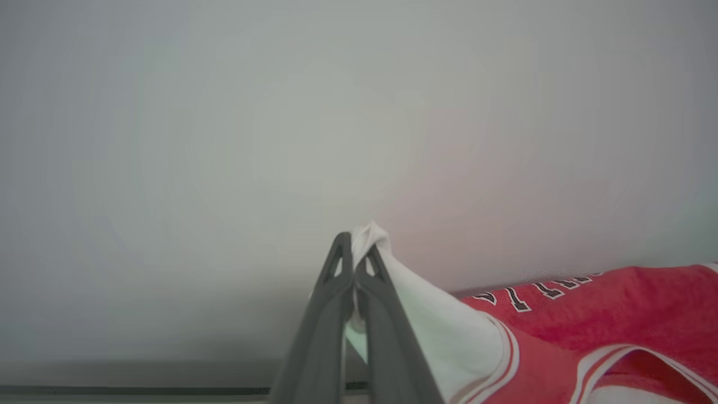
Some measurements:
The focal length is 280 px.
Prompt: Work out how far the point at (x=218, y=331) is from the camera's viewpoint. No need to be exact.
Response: Approximately 24 centimetres.

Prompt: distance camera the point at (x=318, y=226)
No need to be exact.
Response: It's 24 centimetres away.

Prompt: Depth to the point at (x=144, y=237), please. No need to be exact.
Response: 23 centimetres or so.

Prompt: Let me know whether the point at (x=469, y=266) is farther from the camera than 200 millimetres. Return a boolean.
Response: true

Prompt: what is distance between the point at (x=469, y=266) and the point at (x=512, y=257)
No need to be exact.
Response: Close to 5 centimetres.

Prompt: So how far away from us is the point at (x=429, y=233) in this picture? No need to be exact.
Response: About 26 centimetres.

